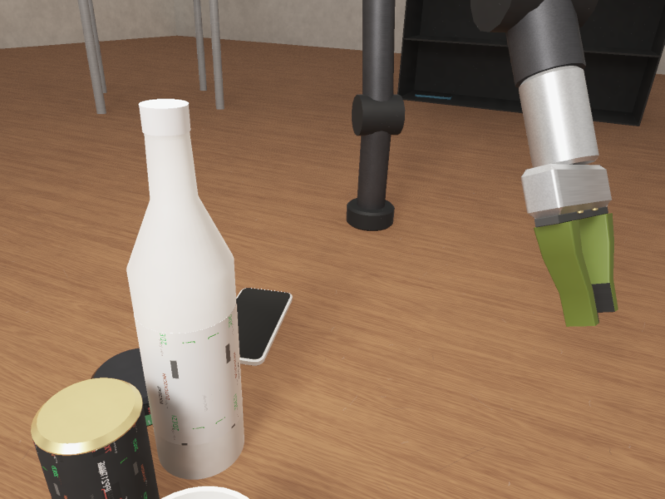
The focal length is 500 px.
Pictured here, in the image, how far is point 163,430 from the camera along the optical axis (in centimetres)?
40.4

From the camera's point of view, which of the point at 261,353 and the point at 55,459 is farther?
the point at 261,353

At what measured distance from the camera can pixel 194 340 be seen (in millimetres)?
361

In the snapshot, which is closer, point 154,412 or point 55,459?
point 55,459

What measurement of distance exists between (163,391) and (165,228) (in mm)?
131

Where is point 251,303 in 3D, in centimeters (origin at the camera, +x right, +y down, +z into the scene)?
(-10.4, 7.0, 64.8)

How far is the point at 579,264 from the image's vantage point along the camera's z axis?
347mm

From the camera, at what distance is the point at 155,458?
1.442 feet

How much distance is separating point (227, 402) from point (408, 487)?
0.168 meters

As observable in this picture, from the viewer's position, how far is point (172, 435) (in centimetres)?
40.1

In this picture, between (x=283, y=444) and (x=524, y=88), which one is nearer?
(x=524, y=88)

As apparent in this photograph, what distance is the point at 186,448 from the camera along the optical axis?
0.406m

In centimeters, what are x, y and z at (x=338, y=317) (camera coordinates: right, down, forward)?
(0.8, 8.7, 64.3)

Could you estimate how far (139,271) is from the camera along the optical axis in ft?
1.128

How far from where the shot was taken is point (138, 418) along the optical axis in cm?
32.7

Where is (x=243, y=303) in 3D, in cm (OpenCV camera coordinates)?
(-11.5, 7.0, 64.8)

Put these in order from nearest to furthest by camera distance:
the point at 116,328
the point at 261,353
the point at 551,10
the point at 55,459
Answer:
the point at 55,459, the point at 551,10, the point at 261,353, the point at 116,328

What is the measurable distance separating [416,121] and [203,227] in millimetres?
1442

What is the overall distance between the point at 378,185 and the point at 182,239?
0.562m

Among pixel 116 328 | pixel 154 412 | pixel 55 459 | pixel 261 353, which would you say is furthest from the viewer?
pixel 116 328

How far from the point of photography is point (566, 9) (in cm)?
36.3

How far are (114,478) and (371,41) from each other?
2.253ft

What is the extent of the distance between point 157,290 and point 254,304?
0.311m
